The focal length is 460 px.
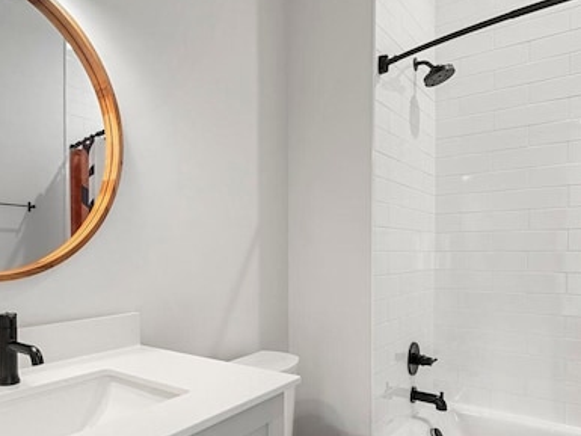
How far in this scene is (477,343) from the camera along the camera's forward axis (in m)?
2.51

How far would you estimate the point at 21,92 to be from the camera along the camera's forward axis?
110 cm

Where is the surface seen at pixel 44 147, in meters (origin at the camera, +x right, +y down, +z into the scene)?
(-0.65, -0.19, 1.14)

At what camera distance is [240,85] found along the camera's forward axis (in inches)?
72.7

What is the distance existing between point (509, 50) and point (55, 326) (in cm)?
249

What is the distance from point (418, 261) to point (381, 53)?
102cm

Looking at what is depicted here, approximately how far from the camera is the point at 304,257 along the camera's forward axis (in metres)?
2.05

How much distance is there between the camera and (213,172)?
65.8 inches

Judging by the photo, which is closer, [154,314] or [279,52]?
[154,314]

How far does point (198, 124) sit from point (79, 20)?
1.69 feet

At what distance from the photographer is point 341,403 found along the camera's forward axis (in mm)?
1897

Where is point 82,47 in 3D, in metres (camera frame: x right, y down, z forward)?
(-0.57, -0.47, 1.21)

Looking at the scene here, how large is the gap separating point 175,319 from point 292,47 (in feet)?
4.40

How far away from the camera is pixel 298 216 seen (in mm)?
2078

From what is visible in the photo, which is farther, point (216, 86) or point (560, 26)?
point (560, 26)

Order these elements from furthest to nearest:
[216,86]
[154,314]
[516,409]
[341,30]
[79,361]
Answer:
[516,409], [341,30], [216,86], [154,314], [79,361]

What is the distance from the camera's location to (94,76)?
1246 millimetres

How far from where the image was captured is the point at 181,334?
4.91 feet

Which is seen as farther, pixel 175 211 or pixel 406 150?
pixel 406 150

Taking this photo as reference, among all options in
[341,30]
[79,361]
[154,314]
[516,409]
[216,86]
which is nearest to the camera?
[79,361]

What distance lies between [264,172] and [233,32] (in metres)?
0.56

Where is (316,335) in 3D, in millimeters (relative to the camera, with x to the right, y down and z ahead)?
(102, 513, 1994)

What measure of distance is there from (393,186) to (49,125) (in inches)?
57.0
